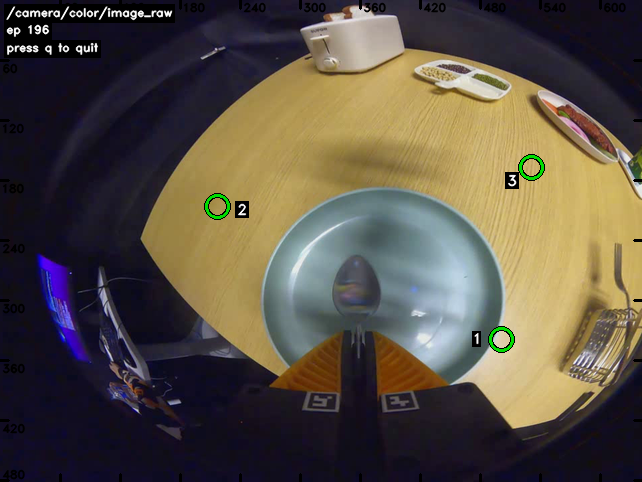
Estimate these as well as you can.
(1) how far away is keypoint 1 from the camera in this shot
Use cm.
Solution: Keypoint 1 appears at a camera distance of 12.8 centimetres.
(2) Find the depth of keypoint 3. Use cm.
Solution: The camera is separated from keypoint 3 by 15.1 centimetres.
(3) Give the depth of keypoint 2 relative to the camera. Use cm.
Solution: In camera coordinates, keypoint 2 has a depth of 28.4 centimetres.
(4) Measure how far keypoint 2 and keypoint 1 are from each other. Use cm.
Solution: The 3D distance between keypoint 2 and keypoint 1 comes to 38.1 centimetres.
